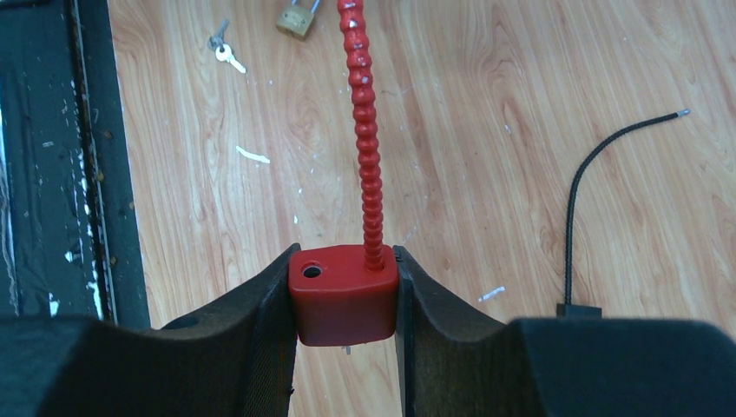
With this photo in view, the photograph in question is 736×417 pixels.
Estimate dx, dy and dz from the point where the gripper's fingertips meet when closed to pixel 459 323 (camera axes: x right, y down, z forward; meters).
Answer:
(0.025, 0.004, -0.074)

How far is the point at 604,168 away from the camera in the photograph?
358 mm

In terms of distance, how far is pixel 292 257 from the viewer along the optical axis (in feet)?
0.40

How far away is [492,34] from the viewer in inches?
14.74

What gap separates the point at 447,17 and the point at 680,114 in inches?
9.87

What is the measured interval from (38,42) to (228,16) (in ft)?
0.58

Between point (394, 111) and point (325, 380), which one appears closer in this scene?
point (325, 380)

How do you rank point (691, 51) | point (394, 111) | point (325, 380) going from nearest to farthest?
1. point (325, 380)
2. point (394, 111)
3. point (691, 51)

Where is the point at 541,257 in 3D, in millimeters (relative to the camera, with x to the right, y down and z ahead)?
(162, 47, 341)

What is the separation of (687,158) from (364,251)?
1.339 feet

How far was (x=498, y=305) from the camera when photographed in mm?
332

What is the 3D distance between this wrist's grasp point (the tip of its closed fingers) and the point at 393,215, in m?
0.19

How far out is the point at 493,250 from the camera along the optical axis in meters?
0.34

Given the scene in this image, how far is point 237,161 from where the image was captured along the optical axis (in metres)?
0.34

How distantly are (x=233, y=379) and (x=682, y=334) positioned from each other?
6.4 centimetres

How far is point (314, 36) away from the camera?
0.36 meters

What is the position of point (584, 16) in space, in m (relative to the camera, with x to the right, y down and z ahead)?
(0.228, -0.196, 0.383)

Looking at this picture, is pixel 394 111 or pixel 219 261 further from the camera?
pixel 394 111

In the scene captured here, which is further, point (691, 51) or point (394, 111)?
point (691, 51)

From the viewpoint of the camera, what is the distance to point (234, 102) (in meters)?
0.35

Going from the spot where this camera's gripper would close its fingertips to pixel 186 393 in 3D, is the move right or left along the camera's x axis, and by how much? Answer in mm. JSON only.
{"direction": "left", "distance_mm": 20}

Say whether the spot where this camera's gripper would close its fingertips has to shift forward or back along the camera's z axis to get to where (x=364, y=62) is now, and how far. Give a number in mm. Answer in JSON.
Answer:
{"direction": "back", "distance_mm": 58}

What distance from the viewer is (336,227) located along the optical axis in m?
0.34

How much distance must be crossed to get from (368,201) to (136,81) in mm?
343

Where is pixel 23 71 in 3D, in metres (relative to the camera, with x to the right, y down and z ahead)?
(-0.316, -0.124, 0.342)

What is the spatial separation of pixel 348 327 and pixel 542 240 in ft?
0.93

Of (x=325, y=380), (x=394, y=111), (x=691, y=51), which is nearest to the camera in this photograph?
(x=325, y=380)
